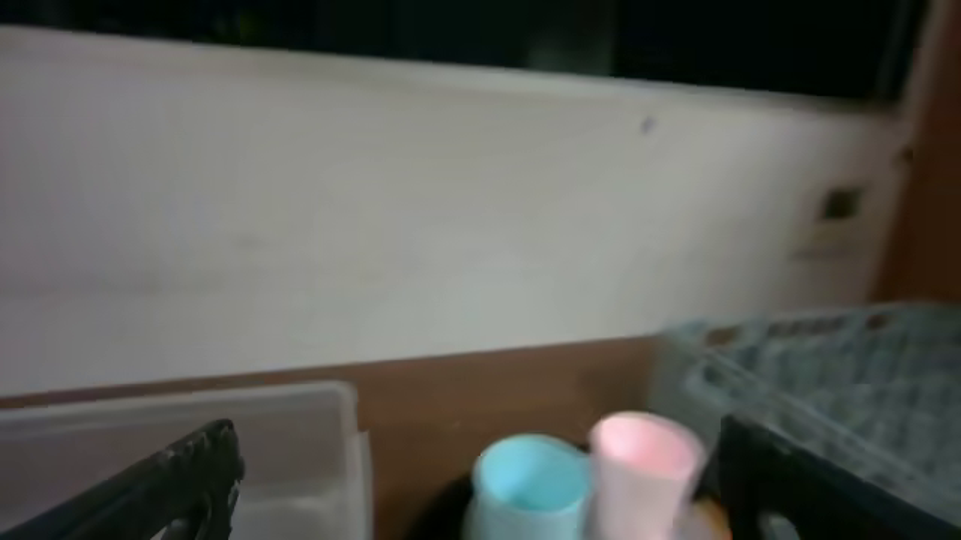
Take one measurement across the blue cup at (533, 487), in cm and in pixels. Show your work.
True size ≈ 7.7 cm
Endpoints: (475, 487), (590, 487)
Apparent size = 590 - 475 = 115 px
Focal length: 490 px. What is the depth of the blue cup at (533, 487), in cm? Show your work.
Depth = focal length × true size / apparent size = 490 × 7.7 / 115 = 32.8 cm
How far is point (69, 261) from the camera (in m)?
0.52
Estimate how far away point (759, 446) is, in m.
0.08
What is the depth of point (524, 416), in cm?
55.7
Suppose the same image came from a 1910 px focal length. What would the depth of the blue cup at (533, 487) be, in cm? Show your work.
Depth = focal length × true size / apparent size = 1910 × 7.7 / 115 = 127.9 cm
